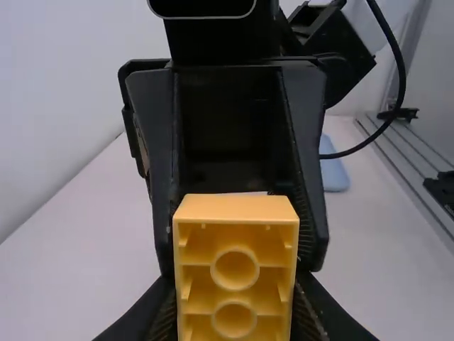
(1) How long is a straight line from the fingertips to the yellow block at pixel (236, 273)?
Solution: Measured from the fingertips, the yellow block at pixel (236, 273) is 1.9 centimeters away.
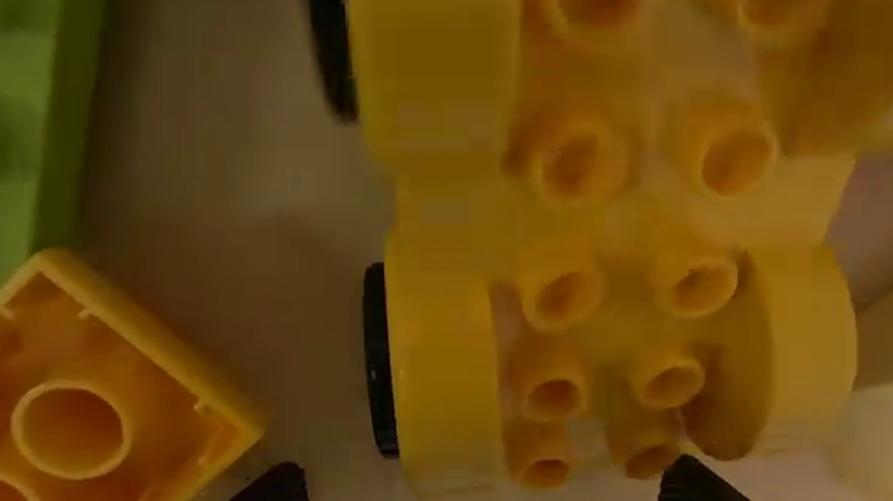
(2) How long is a straight line from the fingertips to the green block at pixel (35, 76)?
Solution: Measured from the fingertips, the green block at pixel (35, 76) is 8.2 centimeters away.
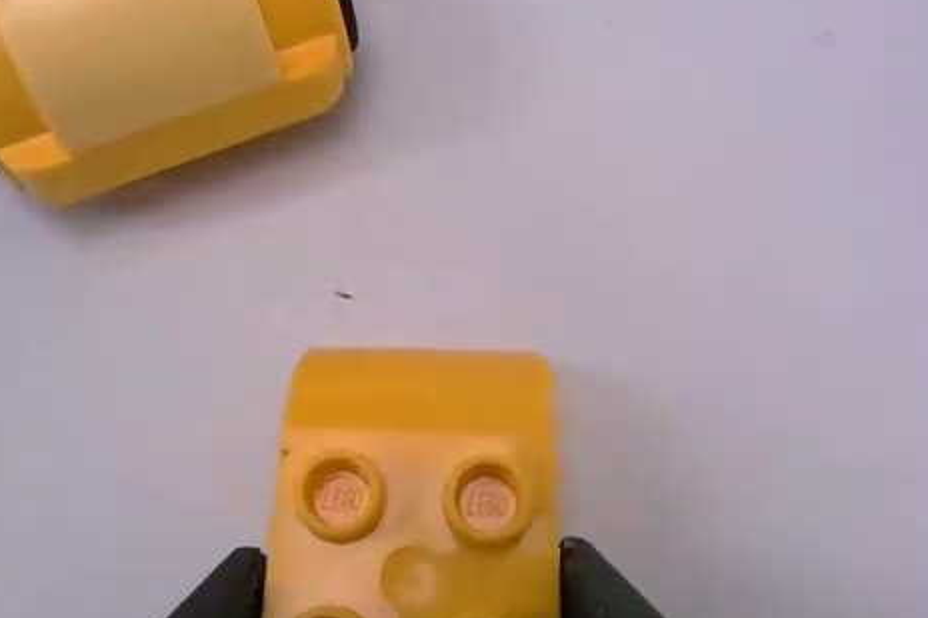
(3) How long is a straight line from the fingertips to the wheeled yellow car at pixel (125, 3)?
Solution: Measured from the fingertips, the wheeled yellow car at pixel (125, 3) is 8.2 centimeters away.
